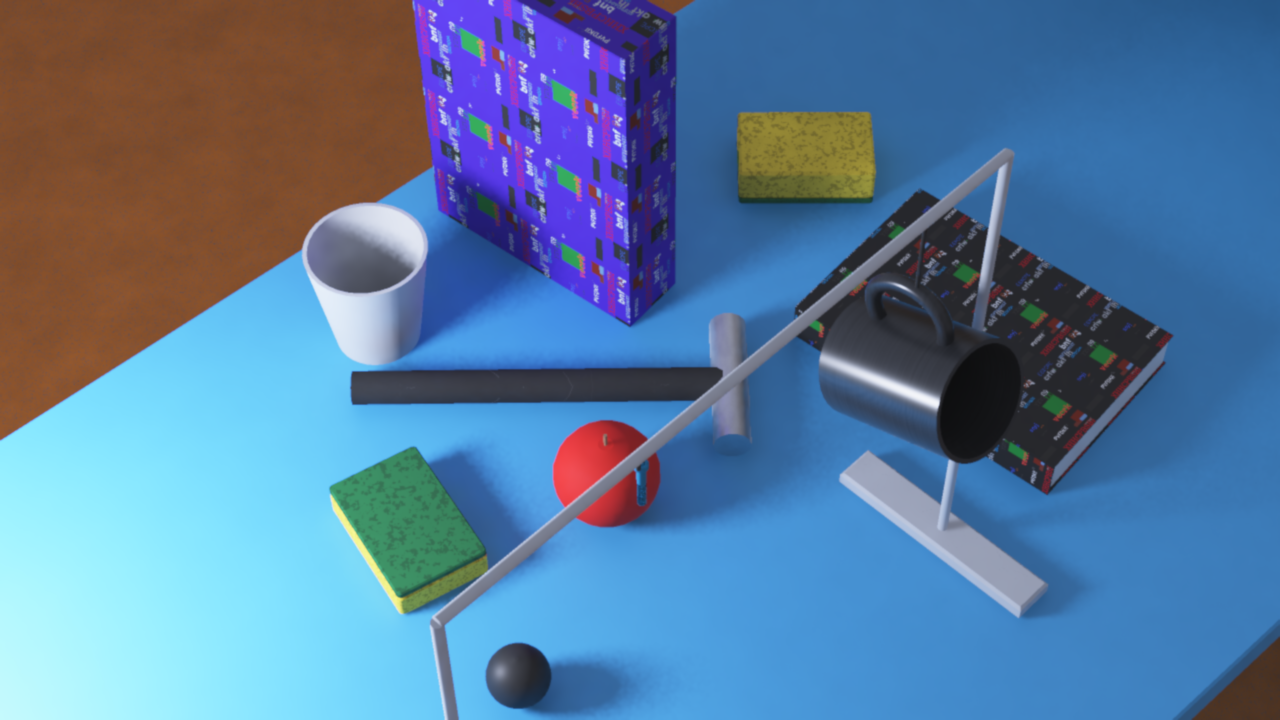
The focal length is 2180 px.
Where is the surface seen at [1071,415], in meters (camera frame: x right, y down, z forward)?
(0.302, 0.039, 1.523)

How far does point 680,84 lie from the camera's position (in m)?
1.778

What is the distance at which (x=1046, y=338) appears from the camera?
156.6cm

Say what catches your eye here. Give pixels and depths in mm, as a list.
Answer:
- sponge (805, 157): 1677 mm
- box (559, 137): 1514 mm

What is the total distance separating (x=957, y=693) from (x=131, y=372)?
25.23 inches

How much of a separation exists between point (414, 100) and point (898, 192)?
107.5cm

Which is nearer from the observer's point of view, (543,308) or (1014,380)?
(1014,380)

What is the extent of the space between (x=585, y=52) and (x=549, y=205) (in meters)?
0.180

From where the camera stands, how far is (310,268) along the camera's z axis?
154.4 cm

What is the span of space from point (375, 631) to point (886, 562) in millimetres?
349

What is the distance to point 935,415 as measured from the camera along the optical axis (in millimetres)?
1213

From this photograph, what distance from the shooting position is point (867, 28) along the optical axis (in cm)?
181.7

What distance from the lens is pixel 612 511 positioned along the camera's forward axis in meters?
1.466

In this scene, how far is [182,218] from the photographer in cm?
253.0

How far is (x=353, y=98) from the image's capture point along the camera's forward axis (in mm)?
2650

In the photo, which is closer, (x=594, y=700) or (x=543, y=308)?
(x=594, y=700)

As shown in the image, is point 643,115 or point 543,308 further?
point 543,308

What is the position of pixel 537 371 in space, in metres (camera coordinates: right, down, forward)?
(-0.074, 0.008, 1.562)
